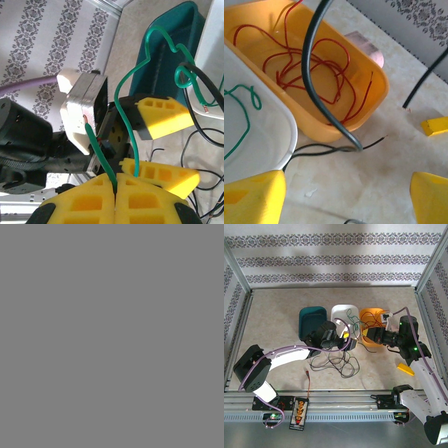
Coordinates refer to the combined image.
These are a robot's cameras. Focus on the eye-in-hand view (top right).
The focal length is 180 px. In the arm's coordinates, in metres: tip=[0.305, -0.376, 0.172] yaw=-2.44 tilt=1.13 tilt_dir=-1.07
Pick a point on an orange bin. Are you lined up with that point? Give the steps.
Orange bin: at (380, 88)
Spot straight below the gripper: (295, 217)
Error right in the picture ≈ 0.096 m
Error up in the picture ≈ 0.180 m
Picture right, in the arm's axes = (cos(yaw), sin(yaw)) = (cos(-2.44), sin(-2.44)) = (-0.764, -0.645)
Picture up, in the arm's axes = (-sin(yaw), cos(yaw)) = (0.645, -0.764)
Move = error right × picture right + error up × picture up = 0.096 × (-0.764, -0.645) + 0.180 × (0.645, -0.764) = (0.043, -0.199) m
New position = tip + move = (0.305, -0.376) + (0.043, -0.199) = (0.348, -0.575) m
Length of the move = √(0.043² + (-0.199)²) = 0.204 m
Lined up (within 0.02 m)? 0.204 ≥ 0.02, so no
